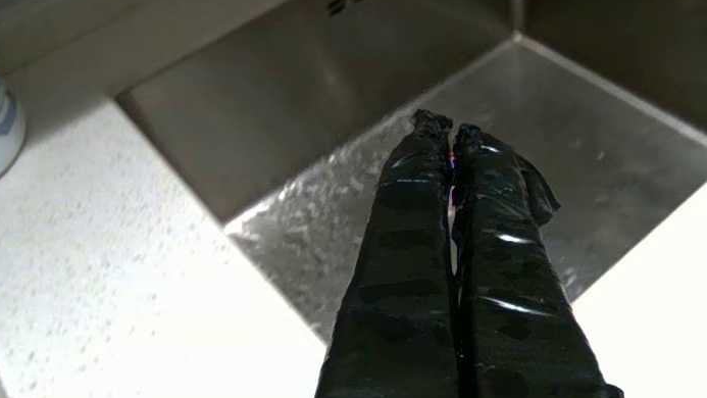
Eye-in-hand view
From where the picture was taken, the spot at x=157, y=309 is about 39.3 centimetres away.
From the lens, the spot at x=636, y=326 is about 33.7 centimetres away.
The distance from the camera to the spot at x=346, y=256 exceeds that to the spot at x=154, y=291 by 26.0 centimetres.
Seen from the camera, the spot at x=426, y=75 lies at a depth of 77.0 centimetres.
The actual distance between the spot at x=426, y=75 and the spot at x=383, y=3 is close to 12.6 centimetres.
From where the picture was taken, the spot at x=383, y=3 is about 67.0 centimetres away.
